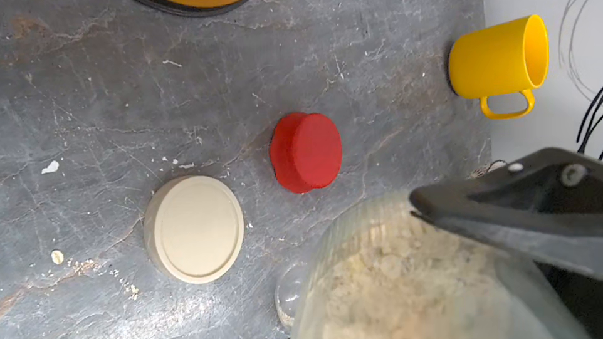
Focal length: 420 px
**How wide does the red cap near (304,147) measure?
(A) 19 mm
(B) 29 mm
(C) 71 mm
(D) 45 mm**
(C) 71 mm

